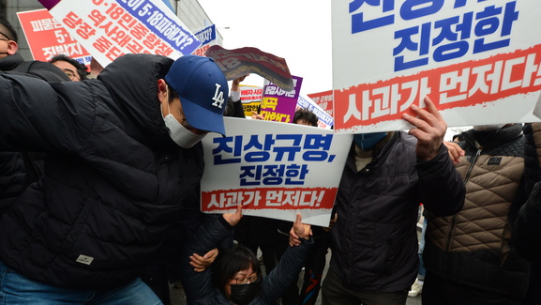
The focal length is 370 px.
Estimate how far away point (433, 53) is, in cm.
99.4
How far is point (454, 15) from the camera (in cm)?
96.6
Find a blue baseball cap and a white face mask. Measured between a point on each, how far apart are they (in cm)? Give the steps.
Blue baseball cap: pixel (200, 91), depth ≈ 114.1 cm
White face mask: pixel (179, 129), depth ≈ 116.1 cm
Difference in the image plane ≈ 13.5 cm
Depth difference = 116.1 - 114.1 = 2.0 cm
Straight-line distance = √(difference in the image plane² + depth difference²) = √(13.5² + 2.0²) = 13.6 cm
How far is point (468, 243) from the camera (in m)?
1.36
